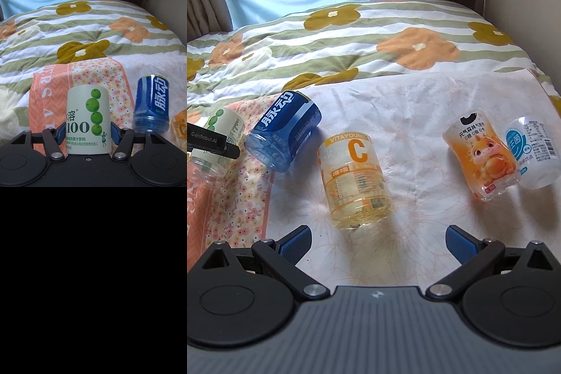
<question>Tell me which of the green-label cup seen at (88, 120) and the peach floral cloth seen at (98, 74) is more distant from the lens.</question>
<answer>peach floral cloth</answer>
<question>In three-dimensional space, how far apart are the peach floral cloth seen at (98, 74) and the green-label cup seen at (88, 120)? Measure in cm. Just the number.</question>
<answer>12.3</answer>
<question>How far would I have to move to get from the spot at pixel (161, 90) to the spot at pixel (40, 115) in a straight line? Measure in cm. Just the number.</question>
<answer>20.0</answer>
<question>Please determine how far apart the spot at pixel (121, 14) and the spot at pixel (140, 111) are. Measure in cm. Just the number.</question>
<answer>79.6</answer>
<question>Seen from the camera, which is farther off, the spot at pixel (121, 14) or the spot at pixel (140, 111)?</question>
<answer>spot at pixel (121, 14)</answer>
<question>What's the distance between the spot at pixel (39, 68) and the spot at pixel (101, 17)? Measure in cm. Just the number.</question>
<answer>53.1</answer>
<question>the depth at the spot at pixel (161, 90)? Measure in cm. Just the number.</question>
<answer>14.1</answer>
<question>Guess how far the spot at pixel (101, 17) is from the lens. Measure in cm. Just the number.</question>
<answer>58.9</answer>
